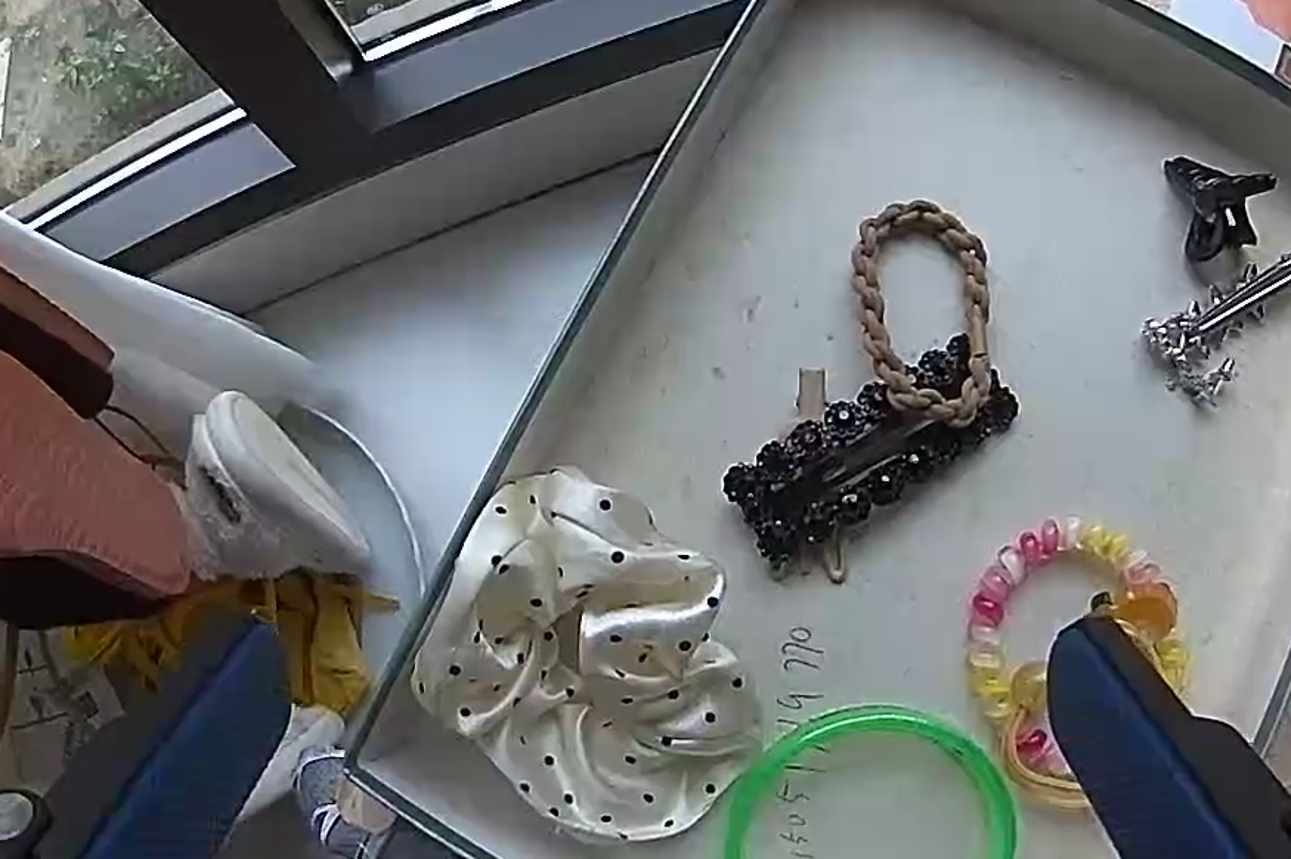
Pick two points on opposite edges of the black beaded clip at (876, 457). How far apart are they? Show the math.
Actual span ≈ 3.0 cm
Opposite edges: (839, 400), (901, 495)
Span in the image = √((901 − 839)² + (495 − 400)²) = 113 px
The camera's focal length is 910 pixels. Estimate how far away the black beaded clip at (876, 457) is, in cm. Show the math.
Depth = focal length × actual span / span in the image = 910 × 3.0 / 113 = 24.2 cm
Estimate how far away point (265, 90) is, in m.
0.624
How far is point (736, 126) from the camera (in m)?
0.275
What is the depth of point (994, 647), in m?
0.223
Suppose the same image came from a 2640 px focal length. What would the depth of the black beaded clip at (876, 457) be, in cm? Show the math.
Depth = focal length × actual span / span in the image = 2640 × 3.0 / 113 = 70.1 cm
